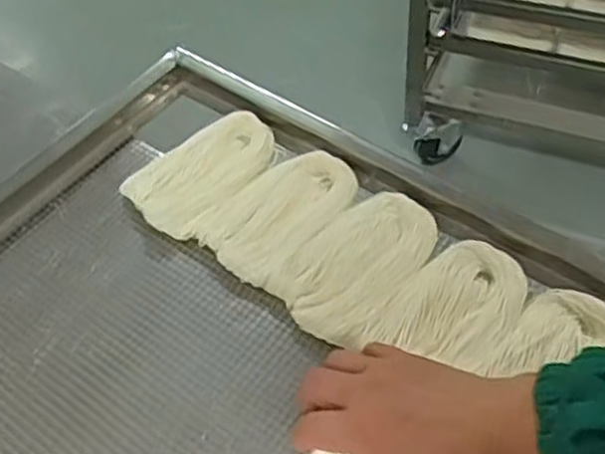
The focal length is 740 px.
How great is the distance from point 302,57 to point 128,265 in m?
1.083

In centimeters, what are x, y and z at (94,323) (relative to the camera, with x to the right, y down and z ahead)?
(-16.2, 7.5, 57.7)

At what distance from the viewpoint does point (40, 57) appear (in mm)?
2339

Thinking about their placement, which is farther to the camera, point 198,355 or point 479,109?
point 479,109

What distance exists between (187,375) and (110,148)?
0.811 ft

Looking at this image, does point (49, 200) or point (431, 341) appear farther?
point (49, 200)

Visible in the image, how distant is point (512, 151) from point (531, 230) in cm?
105.6

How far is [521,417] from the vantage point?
1.368ft

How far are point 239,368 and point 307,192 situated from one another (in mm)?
167

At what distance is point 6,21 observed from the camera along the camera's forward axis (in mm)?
2285

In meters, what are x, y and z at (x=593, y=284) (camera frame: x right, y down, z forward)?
(0.220, 0.043, 0.561)

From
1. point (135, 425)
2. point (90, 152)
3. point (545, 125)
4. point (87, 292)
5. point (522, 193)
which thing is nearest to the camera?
point (135, 425)

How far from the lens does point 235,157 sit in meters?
0.656

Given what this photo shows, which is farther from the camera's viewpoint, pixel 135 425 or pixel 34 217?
pixel 34 217

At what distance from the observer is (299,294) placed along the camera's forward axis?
1.851ft

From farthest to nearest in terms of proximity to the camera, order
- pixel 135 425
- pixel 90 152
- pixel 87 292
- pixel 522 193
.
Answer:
pixel 522 193 > pixel 90 152 > pixel 87 292 > pixel 135 425

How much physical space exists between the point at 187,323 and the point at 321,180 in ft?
0.560

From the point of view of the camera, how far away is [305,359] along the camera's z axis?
540mm

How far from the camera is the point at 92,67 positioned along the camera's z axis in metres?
2.380

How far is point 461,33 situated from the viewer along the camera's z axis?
1281 mm

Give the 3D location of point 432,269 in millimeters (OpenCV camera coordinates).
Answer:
(102, 33, 583)

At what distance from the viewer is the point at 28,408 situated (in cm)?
53.7

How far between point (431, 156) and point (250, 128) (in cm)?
90.2
